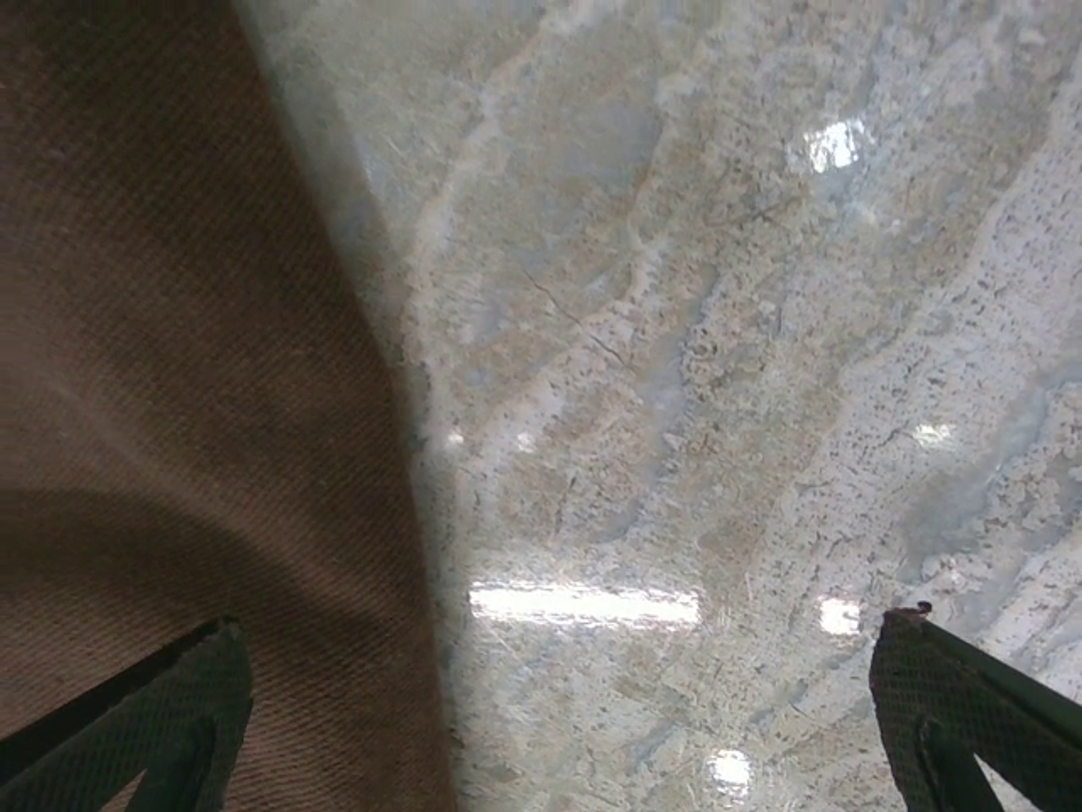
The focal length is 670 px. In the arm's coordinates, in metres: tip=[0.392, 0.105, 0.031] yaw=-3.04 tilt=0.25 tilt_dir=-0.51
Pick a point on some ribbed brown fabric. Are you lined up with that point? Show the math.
Ribbed brown fabric: at (205, 466)
Going straight down, the gripper lands at: (588, 560)
Error right in the image ≈ -0.062 m
Error up in the image ≈ 0.020 m
Image right, in the arm's axes = (cos(yaw), sin(yaw)) = (cos(-3.04), sin(-3.04)) = (-0.995, -0.101)
Image up, in the arm's axes = (-sin(yaw), cos(yaw)) = (0.101, -0.995)
Move = error right × image right + error up × image up = -0.062 × (-0.995, -0.101) + 0.020 × (0.101, -0.995) = (0.064, -0.014) m
New position = tip + move = (0.392, 0.105) + (0.064, -0.014) = (0.456, 0.091) m
Distance to move = √(0.064² + (-0.014)²) = 0.066 m
Lined up (within 0.02 m)? 0.066 ≥ 0.02, so no
